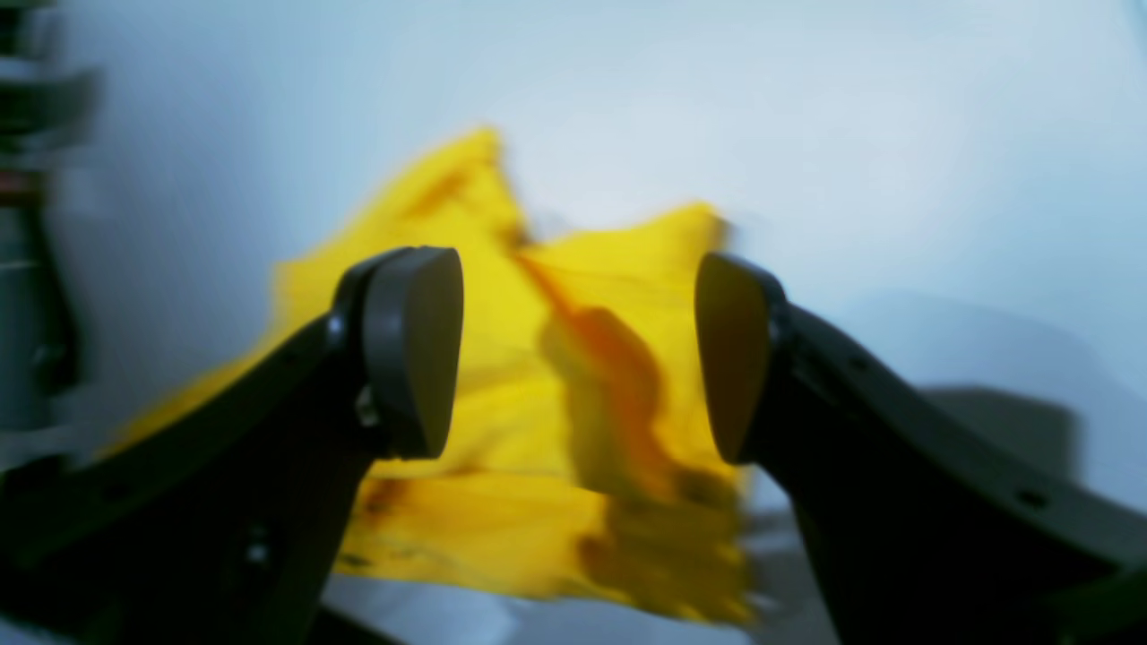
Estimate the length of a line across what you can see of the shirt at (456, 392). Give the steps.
True size: about 23.5 cm
Edges: (431, 581), (492, 131)
Size in pixels = sqrt((492 - 431)^2 + (581 - 131)^2) = 454 px
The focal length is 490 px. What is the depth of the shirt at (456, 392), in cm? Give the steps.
Distance = focal length * true size / size in pixels = 490 * 23.5 / 454 = 25.4 cm
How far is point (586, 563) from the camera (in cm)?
20.2
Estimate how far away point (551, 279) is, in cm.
19.9
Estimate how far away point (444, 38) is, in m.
0.224
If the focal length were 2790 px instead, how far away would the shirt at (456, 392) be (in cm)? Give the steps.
Distance = focal length * true size / size in pixels = 2790 * 23.5 / 454 = 144.4 cm
